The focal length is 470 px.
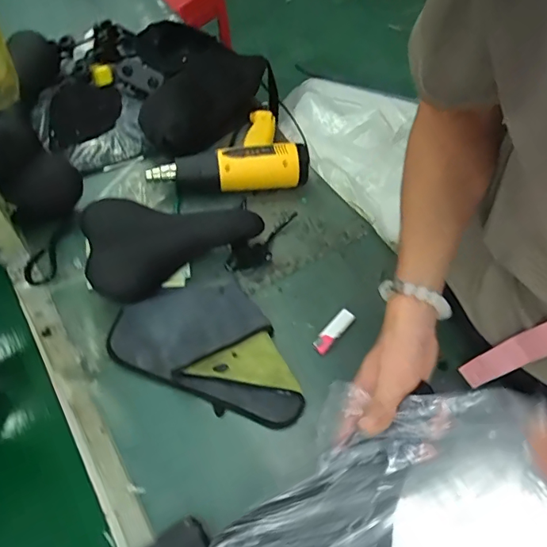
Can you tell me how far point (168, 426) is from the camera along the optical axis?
0.606m

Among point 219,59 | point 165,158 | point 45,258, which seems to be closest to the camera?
point 45,258

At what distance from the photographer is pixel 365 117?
4.596 ft

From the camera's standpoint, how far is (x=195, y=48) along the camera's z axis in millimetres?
971

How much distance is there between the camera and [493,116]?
444 millimetres

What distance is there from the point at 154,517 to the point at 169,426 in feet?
0.341

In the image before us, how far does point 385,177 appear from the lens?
1324 mm

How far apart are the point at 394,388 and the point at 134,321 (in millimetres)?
401

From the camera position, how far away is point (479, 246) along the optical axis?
0.520 metres

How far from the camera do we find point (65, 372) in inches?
24.60

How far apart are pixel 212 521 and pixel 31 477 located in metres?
0.363

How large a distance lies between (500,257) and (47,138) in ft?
2.539

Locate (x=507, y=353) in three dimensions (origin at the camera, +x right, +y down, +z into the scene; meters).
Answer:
(0.270, 0.093, 0.544)

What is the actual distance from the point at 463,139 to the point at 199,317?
0.405m

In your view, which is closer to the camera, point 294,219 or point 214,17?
point 294,219

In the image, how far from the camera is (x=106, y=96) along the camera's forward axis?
939mm

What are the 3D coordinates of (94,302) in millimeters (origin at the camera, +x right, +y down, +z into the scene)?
(-272, 44, 718)

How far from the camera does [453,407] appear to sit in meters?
0.385

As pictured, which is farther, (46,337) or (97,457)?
(46,337)

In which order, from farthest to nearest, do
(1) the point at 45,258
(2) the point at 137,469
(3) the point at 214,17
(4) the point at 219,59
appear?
(3) the point at 214,17 → (4) the point at 219,59 → (1) the point at 45,258 → (2) the point at 137,469

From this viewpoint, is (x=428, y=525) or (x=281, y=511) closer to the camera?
(x=281, y=511)

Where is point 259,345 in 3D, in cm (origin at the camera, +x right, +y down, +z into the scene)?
(-1.9, 9.9, 65.5)

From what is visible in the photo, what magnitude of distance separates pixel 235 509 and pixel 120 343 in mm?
257
